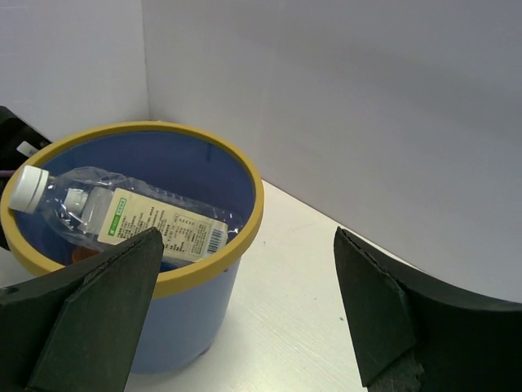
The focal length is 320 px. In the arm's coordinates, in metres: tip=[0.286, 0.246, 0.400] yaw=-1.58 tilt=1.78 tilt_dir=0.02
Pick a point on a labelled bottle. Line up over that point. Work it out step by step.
Labelled bottle: at (96, 208)
Where the gripper would land: below the picture
Offset right in the picture ~ -0.132 m
Offset up in the picture ~ 0.119 m
Picture right, in the arm's axes = (cos(yaw), sin(yaw)) = (cos(-1.58), sin(-1.58)) = (-0.009, -1.000)
Picture up, in the arm's axes = (-sin(yaw), cos(yaw)) = (1.000, -0.009)
Move = offset right * picture right + offset up * picture up = -0.132 * (-0.009, -1.000) + 0.119 * (1.000, -0.009) = (0.120, 0.131) m
Goal = tip + move = (0.286, 0.246) + (0.120, 0.131) = (0.406, 0.377) m
Length of the move = sqrt(0.120**2 + 0.131**2) = 0.178 m
Lined up before the move (within 0.02 m)? 0.178 >= 0.02, so no
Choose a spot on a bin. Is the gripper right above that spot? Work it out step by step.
Bin: at (183, 159)
Where the gripper would land: below the picture
Offset right in the picture ~ -0.082 m
Offset up in the picture ~ 0.276 m
Picture right, in the arm's axes = (cos(yaw), sin(yaw)) = (cos(-1.58), sin(-1.58)) = (-0.009, -1.000)
Picture up, in the arm's axes = (-sin(yaw), cos(yaw)) = (1.000, -0.009)
Move = offset right * picture right + offset up * picture up = -0.082 * (-0.009, -1.000) + 0.276 * (1.000, -0.009) = (0.277, 0.080) m
Goal = tip + move = (0.286, 0.246) + (0.277, 0.080) = (0.563, 0.326) m
Length of the move = sqrt(0.277**2 + 0.080**2) = 0.288 m
Lined up (within 0.02 m)? 0.288 >= 0.02, so no
